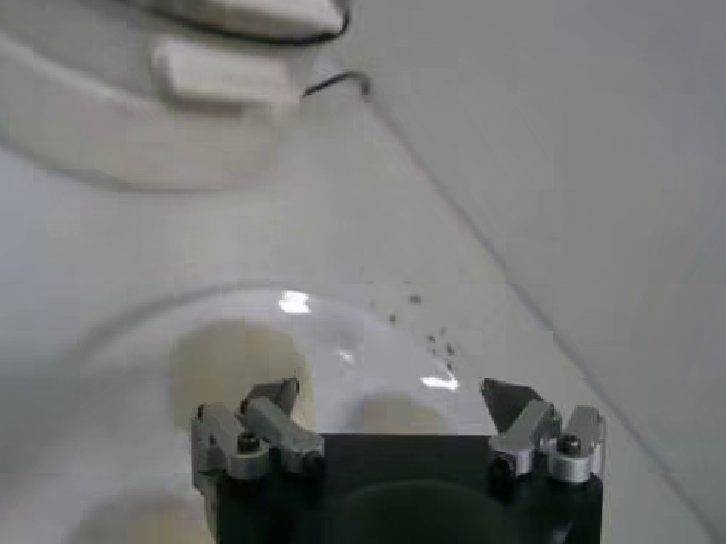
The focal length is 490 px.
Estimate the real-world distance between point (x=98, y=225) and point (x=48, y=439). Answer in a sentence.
The distance is about 0.152 m.

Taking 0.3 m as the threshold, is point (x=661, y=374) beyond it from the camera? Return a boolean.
true

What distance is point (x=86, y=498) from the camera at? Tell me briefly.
Approximately 0.240 m.

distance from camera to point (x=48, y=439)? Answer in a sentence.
I'd say 0.239 m.

